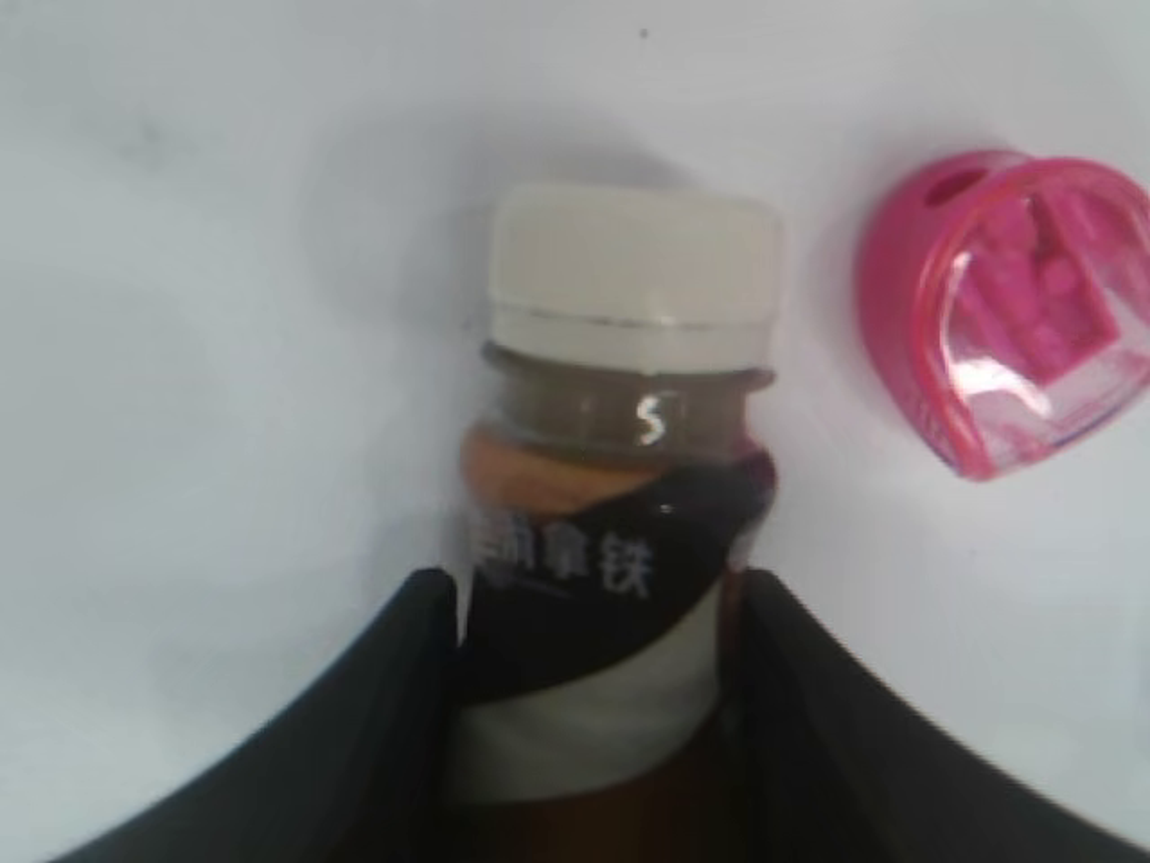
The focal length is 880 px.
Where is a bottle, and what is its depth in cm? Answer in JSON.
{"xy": [620, 480], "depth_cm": 8.0}
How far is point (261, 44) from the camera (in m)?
0.105
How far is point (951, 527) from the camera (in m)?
0.140
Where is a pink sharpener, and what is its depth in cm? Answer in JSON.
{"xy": [1003, 268], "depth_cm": 11.1}
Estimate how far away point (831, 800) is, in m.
0.075
